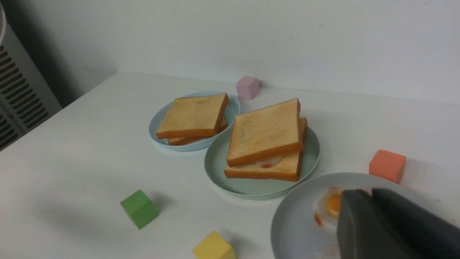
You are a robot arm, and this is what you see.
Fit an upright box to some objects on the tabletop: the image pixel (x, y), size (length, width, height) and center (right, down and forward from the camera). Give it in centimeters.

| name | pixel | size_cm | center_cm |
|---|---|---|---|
| orange cube | [388, 165] | [3.6, 3.4, 3.6] | [20.7, 5.5, 42.6] |
| green cube | [140, 209] | [3.6, 3.4, 3.5] | [-13.1, 11.9, 48.2] |

